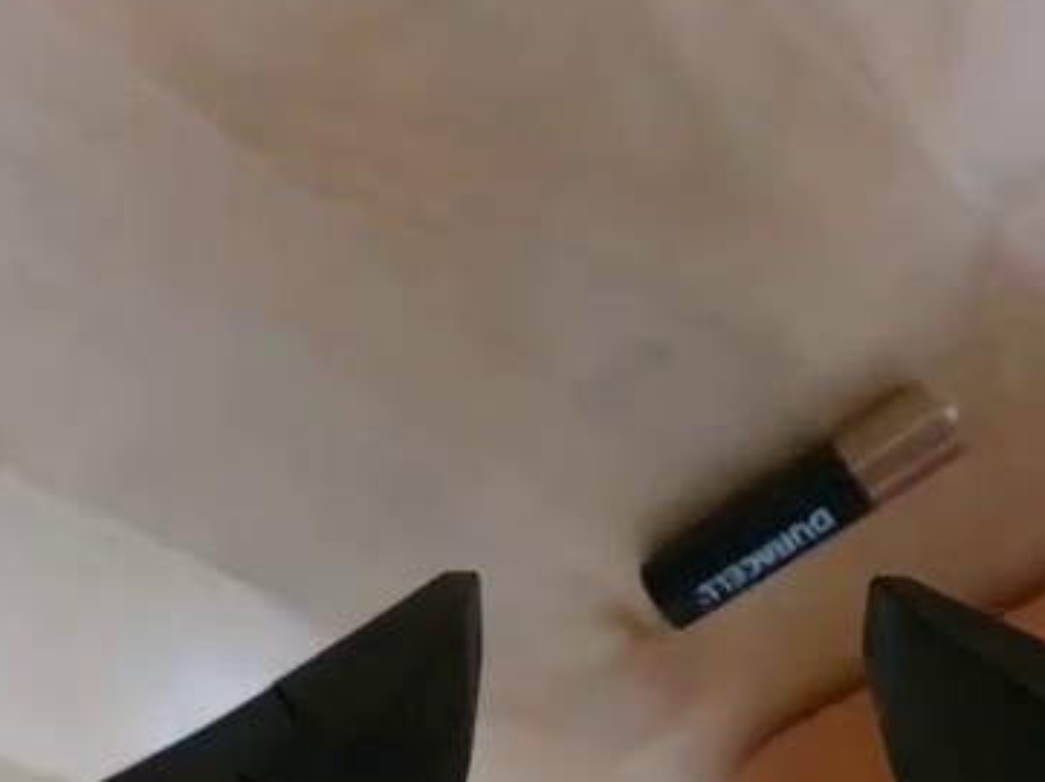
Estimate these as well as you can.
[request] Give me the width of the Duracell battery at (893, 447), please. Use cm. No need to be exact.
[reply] About 1 centimetre.
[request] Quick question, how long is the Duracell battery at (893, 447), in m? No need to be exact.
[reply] About 0.04 metres.
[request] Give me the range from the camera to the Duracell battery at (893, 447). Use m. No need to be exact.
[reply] About 0.11 metres.
